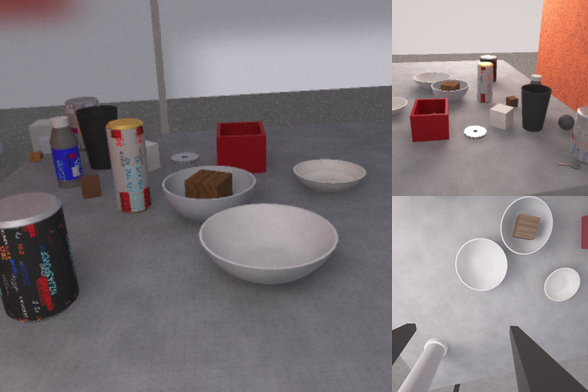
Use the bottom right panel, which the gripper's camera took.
[INFO] the bowl @ (481, 264) or the surface at (499, 373) in front: The bowl @ (481, 264)
[INFO] distance camera to the cube @ (526, 226): 0.316 m
[INFO] sensor-to-surface at (454, 249) distance: 0.391 m
[INFO] depth at the surface at (414, 241): 0.383 m
[INFO] further back: the surface at (418, 323) or the surface at (435, 235): The surface at (418, 323)
